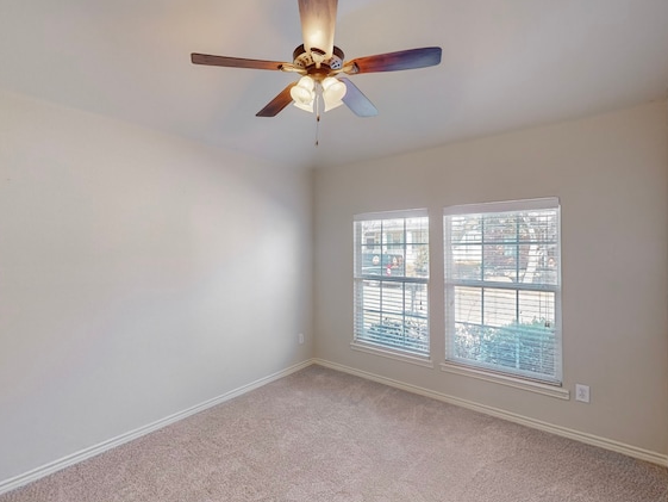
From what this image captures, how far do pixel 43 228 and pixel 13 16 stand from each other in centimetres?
114

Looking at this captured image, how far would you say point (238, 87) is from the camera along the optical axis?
233 centimetres

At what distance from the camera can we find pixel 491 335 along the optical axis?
2899 millimetres

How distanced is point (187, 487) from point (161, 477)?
0.69 ft

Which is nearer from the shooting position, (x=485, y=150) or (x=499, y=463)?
(x=499, y=463)

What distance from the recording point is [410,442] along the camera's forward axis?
2.42m

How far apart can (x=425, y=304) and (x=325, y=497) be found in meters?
1.87

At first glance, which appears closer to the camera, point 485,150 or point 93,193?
point 93,193

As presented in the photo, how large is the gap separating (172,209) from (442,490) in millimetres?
2725

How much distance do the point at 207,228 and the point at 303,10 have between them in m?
2.15

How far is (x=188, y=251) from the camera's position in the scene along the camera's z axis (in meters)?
2.85

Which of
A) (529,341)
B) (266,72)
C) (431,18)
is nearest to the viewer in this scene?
(431,18)

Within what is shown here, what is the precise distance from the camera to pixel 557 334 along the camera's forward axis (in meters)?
2.57

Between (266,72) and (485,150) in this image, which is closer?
(266,72)

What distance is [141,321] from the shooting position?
255cm

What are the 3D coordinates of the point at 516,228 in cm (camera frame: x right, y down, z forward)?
(148, -18, 275)

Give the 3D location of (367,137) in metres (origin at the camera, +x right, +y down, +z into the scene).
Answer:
(0.30, -1.04, 3.08)

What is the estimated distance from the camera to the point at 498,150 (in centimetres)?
279

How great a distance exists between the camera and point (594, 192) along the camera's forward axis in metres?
2.39

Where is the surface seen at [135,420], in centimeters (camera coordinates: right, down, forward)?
(-150, 127, 252)

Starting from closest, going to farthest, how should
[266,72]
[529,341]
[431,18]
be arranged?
1. [431,18]
2. [266,72]
3. [529,341]

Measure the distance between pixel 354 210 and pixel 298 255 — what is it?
0.83 meters

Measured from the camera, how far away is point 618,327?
2329 millimetres
